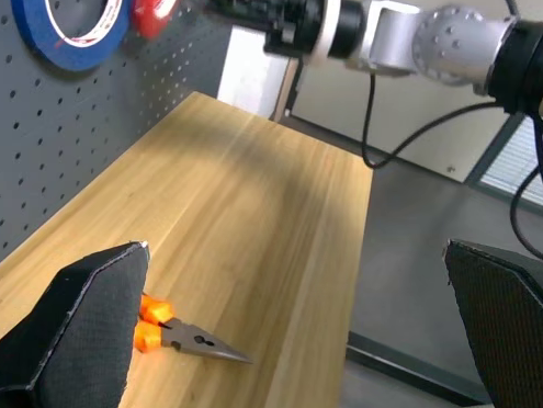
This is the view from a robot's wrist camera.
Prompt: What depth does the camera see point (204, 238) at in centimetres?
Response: 40.8 cm

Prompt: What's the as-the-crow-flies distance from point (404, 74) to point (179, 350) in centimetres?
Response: 29.2 cm

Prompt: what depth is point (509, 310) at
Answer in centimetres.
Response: 7.8 cm

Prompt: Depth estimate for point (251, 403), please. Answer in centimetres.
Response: 30.0 cm

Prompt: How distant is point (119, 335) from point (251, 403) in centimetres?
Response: 24.7 cm

